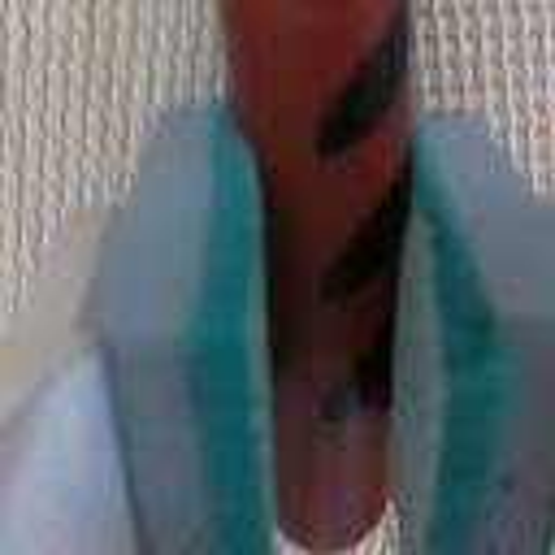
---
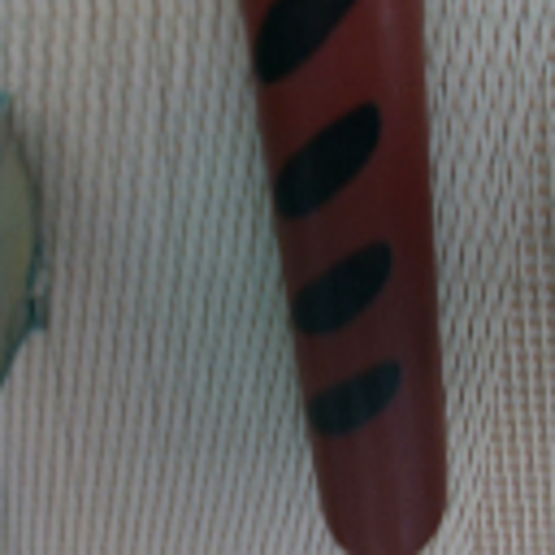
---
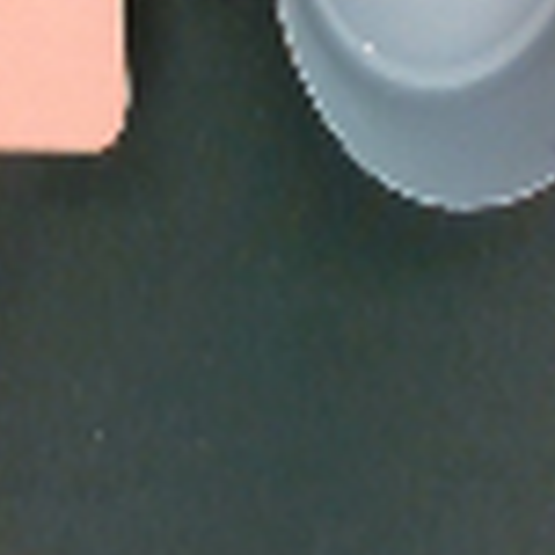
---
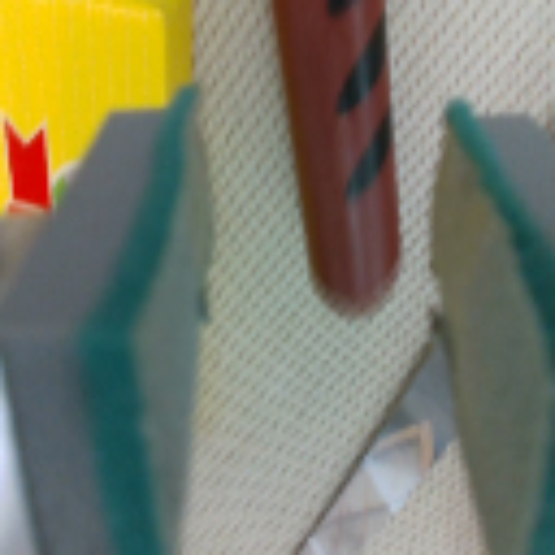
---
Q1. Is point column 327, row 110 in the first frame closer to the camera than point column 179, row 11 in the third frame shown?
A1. Yes

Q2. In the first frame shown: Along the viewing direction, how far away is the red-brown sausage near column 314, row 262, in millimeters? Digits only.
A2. 69

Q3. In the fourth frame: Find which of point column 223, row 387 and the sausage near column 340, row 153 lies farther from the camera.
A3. point column 223, row 387

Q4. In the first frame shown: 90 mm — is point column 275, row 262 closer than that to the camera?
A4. Yes

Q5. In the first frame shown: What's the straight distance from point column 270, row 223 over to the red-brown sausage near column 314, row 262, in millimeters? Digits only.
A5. 7

